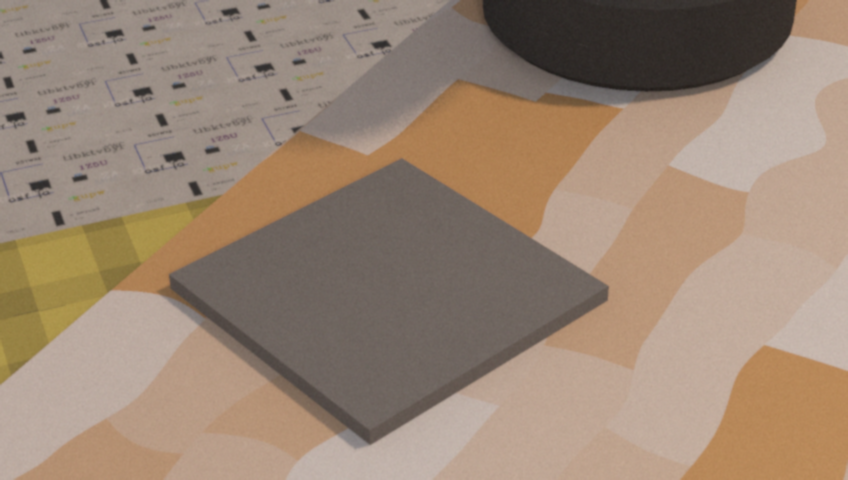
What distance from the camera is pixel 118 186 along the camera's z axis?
1.963 m

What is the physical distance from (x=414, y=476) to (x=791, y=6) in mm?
228

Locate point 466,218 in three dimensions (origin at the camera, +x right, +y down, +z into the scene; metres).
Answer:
(0.012, -0.006, 0.472)

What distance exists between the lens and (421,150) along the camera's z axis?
0.509m

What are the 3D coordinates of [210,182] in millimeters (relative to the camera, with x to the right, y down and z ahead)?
(-245, -66, 1968)

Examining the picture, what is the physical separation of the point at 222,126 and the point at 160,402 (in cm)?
166.4

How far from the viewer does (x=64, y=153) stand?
2.019 metres

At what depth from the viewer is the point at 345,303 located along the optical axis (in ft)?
1.451

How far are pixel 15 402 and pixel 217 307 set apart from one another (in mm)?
56

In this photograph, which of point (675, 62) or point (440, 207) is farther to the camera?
point (675, 62)

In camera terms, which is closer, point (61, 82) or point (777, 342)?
point (777, 342)

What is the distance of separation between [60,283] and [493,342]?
0.120 m

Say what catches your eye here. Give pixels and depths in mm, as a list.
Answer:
- tile (387,296): 444 mm

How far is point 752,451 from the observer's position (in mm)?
404

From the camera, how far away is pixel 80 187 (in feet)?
6.437

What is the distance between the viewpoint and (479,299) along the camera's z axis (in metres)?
0.443

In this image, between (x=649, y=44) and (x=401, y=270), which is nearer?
(x=401, y=270)

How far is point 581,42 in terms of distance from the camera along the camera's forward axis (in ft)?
1.724
